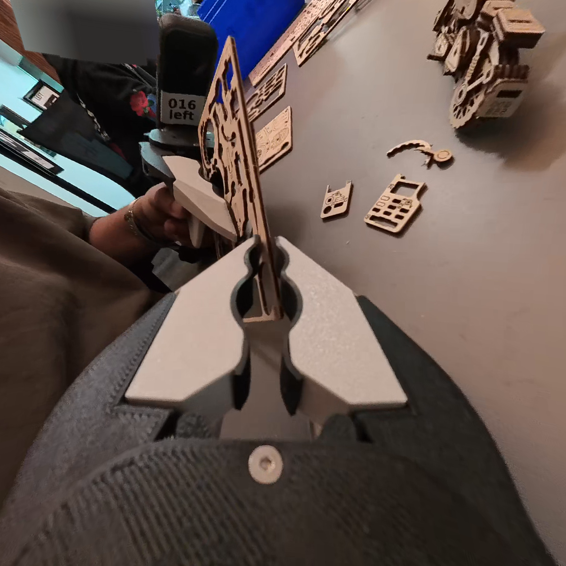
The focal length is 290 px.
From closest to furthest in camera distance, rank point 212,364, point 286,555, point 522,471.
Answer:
point 286,555
point 212,364
point 522,471

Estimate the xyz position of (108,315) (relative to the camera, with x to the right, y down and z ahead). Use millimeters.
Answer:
(-182, 32, 294)

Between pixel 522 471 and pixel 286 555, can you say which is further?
pixel 522 471

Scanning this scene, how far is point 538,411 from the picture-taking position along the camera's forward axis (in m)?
0.106

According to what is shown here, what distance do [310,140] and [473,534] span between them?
11.62 inches

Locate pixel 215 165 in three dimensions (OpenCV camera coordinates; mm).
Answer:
(-52, -89, 210)

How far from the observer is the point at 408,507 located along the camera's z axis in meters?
0.049

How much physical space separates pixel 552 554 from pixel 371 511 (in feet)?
0.286

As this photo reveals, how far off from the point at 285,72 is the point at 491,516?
1.610ft

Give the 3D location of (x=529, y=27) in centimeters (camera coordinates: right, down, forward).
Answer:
(10.8, -11.3, 12.6)

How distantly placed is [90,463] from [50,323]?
239 millimetres

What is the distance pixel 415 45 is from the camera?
0.772 feet

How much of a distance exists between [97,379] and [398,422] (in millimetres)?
68

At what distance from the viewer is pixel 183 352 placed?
75mm

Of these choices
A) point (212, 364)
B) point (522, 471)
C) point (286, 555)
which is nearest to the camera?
point (286, 555)

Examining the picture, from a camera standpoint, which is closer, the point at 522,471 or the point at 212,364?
the point at 212,364

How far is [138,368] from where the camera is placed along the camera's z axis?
70mm

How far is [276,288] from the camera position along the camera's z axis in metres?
0.141

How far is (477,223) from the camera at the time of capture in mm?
144

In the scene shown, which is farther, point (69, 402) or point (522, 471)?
point (522, 471)

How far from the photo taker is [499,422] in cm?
11.1

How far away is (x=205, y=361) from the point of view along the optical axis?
0.073 m

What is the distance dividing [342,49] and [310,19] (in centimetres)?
18.5
